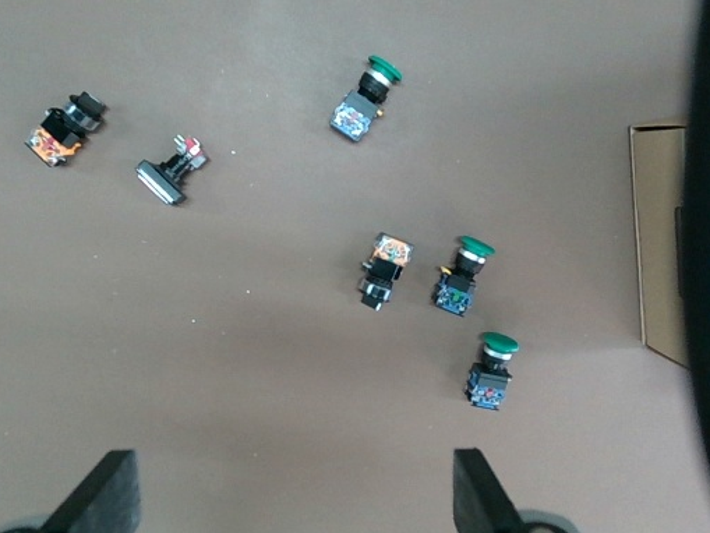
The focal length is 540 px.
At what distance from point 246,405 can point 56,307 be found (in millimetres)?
227

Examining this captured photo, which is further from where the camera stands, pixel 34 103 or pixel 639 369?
pixel 639 369

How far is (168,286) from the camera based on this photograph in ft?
1.837

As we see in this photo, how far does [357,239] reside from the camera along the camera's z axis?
0.565 m

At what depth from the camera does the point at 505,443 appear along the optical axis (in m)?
0.621

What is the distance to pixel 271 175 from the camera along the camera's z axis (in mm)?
546

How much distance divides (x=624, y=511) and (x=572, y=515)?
6.2 centimetres

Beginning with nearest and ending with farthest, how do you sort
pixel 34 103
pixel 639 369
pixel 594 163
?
pixel 34 103 < pixel 594 163 < pixel 639 369

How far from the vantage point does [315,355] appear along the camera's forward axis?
0.586m

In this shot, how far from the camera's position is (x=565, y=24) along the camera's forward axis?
1.772ft

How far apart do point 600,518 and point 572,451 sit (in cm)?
9.8

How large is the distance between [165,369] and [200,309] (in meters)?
0.079

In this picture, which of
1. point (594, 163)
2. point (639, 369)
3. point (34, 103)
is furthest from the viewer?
point (639, 369)

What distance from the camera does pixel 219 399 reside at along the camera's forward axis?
588 mm

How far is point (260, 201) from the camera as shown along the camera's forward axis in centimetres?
55.0

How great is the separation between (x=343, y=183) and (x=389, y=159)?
0.052 metres

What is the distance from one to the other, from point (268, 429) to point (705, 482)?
1.695 ft

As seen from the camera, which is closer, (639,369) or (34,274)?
(34,274)

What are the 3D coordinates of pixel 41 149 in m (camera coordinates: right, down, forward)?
(-0.300, -0.111, 0.500)

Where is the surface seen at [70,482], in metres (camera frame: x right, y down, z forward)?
(-0.324, 0.245, 0.593)

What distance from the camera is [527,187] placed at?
567 millimetres

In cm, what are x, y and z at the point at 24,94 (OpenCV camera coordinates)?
(-32.6, -17.0, 51.4)
